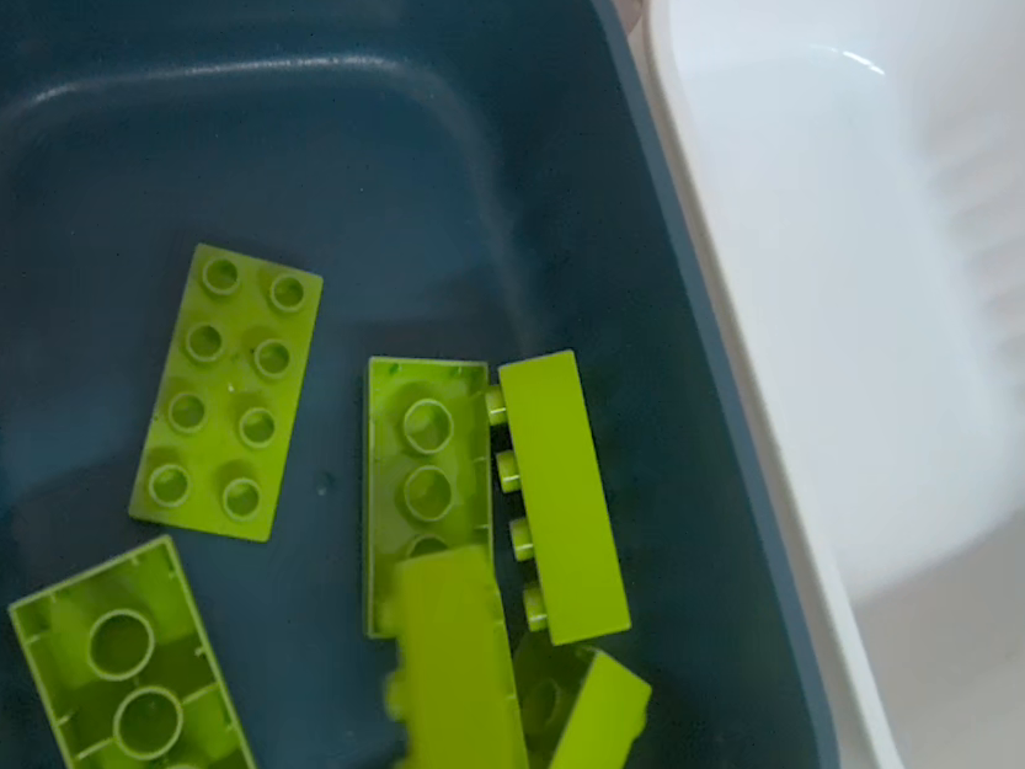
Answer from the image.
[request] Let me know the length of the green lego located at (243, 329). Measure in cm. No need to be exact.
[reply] Roughly 6 cm at its longest.
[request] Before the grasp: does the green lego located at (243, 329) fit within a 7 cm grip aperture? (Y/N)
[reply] Y.
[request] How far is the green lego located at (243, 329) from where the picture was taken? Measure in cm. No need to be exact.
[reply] Looks like 20 cm.
